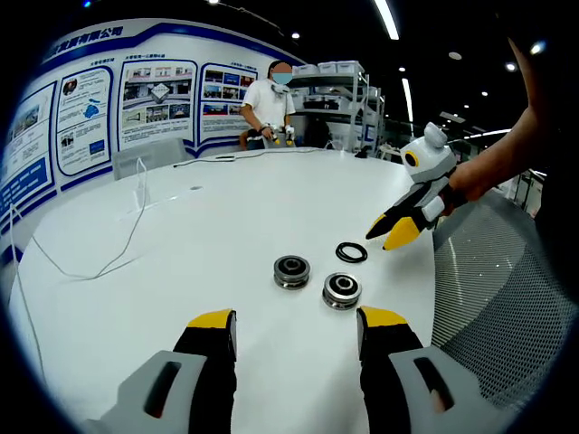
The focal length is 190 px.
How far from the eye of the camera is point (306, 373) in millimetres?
120

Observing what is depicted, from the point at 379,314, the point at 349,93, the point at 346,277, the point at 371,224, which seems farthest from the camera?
the point at 349,93

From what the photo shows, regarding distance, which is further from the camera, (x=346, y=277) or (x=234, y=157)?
(x=234, y=157)

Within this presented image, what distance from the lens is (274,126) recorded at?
1506 millimetres

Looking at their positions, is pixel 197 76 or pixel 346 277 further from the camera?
pixel 197 76

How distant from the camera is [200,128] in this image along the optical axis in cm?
194.9

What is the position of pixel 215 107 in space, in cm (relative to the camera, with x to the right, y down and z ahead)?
(-100.0, -146.4, 197.7)

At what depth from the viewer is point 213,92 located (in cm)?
183.6

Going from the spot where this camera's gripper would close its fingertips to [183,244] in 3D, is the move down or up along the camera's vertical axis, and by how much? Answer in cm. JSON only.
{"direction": "up", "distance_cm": 2.3}

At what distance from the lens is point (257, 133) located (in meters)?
1.526

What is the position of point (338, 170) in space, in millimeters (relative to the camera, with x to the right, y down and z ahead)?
(197, -231, 818)

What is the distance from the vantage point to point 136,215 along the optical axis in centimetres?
33.3

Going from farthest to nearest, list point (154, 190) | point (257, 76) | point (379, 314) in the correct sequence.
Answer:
1. point (257, 76)
2. point (154, 190)
3. point (379, 314)

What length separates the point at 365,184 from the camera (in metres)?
0.633

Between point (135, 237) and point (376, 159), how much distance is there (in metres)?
1.592

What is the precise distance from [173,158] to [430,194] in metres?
1.168

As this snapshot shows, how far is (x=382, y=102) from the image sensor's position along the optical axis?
310.1 cm

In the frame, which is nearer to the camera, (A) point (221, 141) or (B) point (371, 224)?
(B) point (371, 224)

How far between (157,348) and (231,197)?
38.0cm

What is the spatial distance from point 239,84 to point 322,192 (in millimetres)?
2528

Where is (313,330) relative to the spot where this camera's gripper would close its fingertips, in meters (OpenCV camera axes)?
(0.015, 0.044, 0.046)

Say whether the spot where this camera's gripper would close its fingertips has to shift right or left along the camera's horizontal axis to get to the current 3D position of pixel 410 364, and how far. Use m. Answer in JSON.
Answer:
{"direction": "right", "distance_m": 0.039}

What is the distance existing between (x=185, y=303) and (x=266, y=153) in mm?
1136

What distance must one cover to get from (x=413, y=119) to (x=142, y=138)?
6703 millimetres

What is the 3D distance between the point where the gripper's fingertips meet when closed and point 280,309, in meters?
0.075

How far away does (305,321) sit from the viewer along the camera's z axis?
0.558ft

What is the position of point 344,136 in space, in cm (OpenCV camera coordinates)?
(76.6, -131.2, 268.3)
